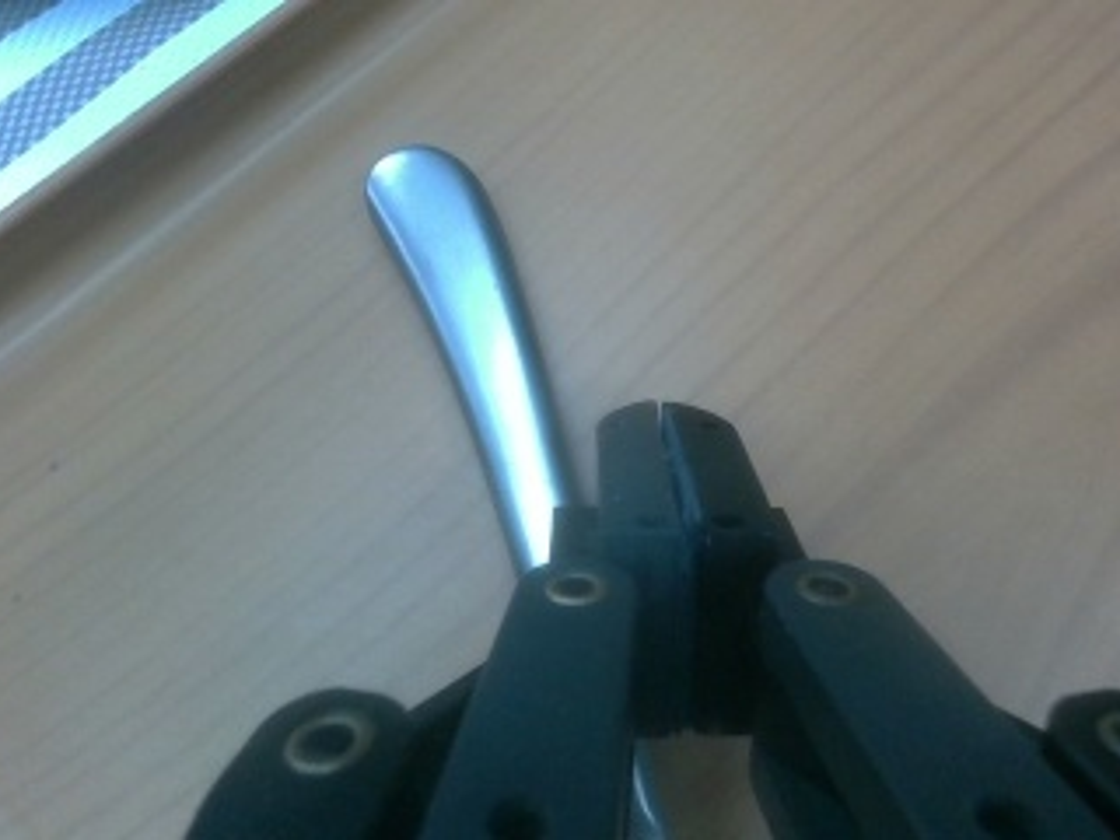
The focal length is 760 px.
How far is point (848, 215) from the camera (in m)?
0.128
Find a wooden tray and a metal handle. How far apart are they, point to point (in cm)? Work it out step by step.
Wooden tray: at (978, 264), depth ≈ 12.6 cm
Metal handle: at (477, 376), depth ≈ 11.4 cm
Offset across the image ≈ 8.4 cm
Depth offset = 12.6 - 11.4 = 1.2 cm
Total distance = sqrt(offset across the image^2 + depth offset^2) = sqrt(8.4^2 + 1.2^2) = 8.5 cm
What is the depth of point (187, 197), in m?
0.124
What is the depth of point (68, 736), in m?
0.101
